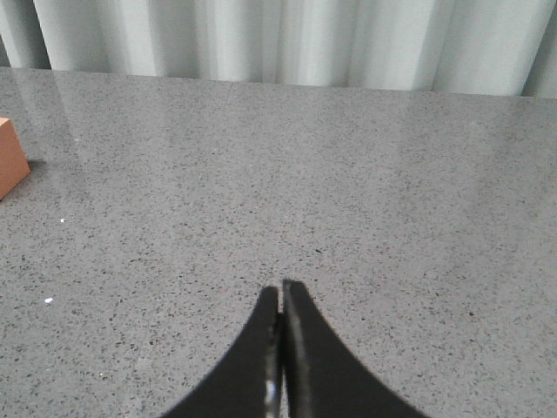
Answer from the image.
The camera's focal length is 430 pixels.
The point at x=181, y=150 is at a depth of 492 mm.
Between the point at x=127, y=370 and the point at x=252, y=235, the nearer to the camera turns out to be the point at x=127, y=370.
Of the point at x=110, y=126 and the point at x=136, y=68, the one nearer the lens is the point at x=110, y=126.
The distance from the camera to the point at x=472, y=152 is 517 mm.
